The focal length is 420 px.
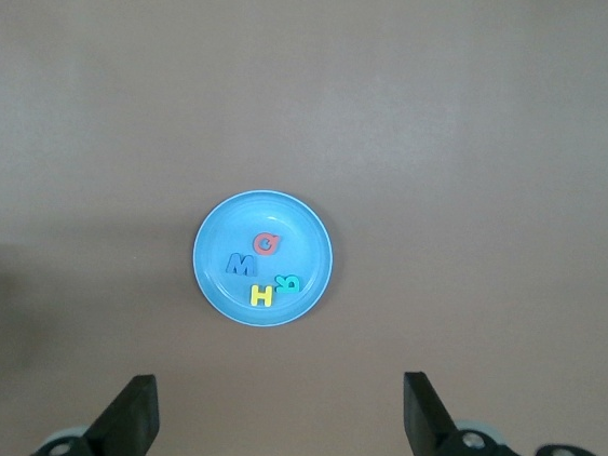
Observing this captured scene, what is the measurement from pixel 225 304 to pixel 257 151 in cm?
22.5

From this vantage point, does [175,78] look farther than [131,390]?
Yes

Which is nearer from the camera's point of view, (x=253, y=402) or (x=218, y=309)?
(x=218, y=309)

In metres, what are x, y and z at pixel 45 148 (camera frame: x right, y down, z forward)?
(-0.369, -0.113, 0.597)

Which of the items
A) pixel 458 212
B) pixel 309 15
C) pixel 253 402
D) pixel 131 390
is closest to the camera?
pixel 131 390

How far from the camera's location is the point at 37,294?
62.5 cm

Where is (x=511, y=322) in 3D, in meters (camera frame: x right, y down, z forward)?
(0.317, 0.144, 0.631)

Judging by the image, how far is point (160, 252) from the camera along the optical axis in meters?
0.62

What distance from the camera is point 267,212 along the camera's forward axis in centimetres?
60.2

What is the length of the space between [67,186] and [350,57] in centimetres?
44.4

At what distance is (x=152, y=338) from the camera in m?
0.63

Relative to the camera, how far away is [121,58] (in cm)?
58.0

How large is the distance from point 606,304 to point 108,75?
808 millimetres

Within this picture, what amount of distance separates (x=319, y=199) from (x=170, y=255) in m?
0.23

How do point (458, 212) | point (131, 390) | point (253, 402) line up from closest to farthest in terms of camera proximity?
1. point (131, 390)
2. point (458, 212)
3. point (253, 402)

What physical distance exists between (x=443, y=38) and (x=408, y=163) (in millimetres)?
179

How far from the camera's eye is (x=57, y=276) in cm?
62.1

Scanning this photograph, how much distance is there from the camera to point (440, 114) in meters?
0.59

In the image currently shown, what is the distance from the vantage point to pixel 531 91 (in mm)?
585

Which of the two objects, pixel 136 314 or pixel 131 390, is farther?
pixel 136 314

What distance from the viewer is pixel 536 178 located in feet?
1.98

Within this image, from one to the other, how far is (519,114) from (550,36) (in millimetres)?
113

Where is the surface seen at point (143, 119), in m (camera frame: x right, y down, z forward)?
(-0.228, -0.154, 0.591)
